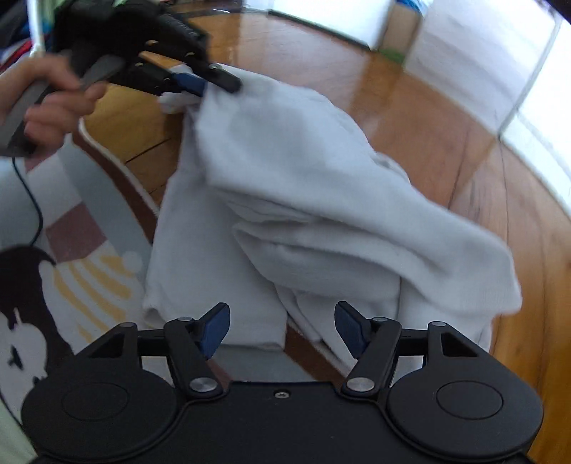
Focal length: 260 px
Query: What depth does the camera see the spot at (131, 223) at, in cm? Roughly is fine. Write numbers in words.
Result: twenty-three centimetres
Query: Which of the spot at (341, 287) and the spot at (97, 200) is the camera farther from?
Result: the spot at (97, 200)
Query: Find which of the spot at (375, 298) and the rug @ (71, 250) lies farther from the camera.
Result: the rug @ (71, 250)
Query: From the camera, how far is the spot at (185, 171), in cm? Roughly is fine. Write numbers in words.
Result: twenty-six centimetres
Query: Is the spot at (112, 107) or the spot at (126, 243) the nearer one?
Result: the spot at (126, 243)
